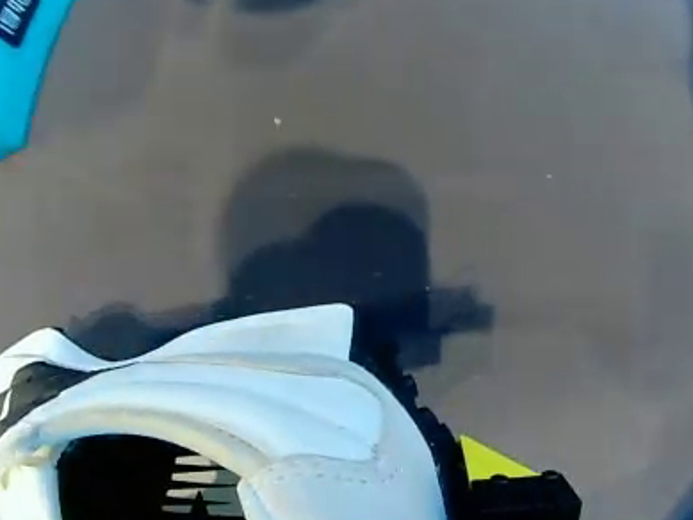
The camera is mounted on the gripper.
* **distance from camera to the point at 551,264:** 20 cm
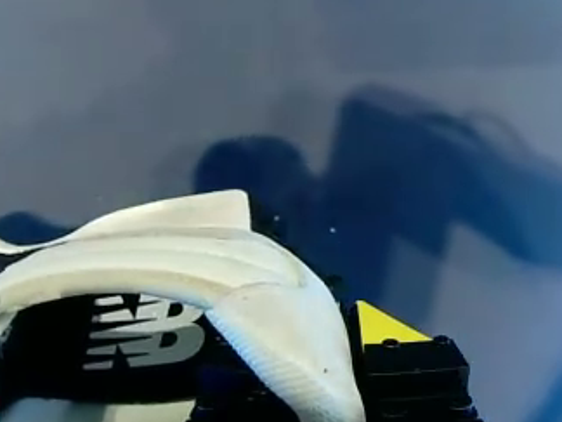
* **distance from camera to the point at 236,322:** 8 cm
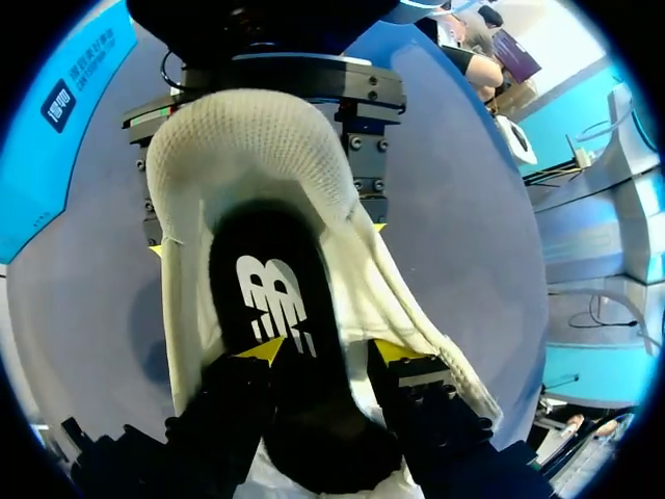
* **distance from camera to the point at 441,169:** 20 cm
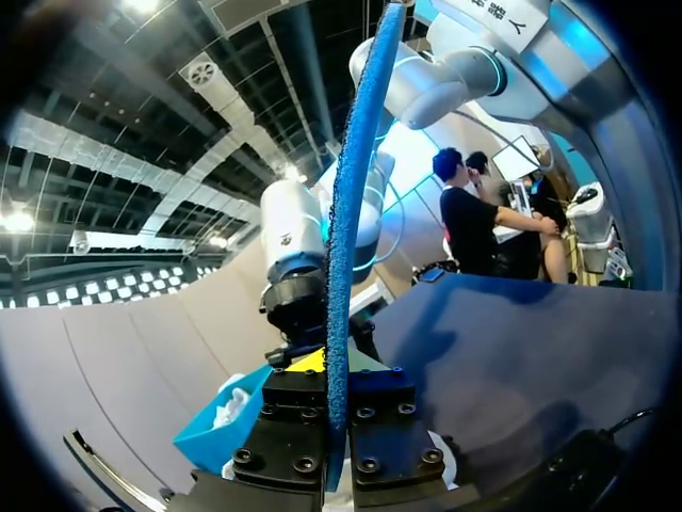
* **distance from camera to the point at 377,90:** 5 cm
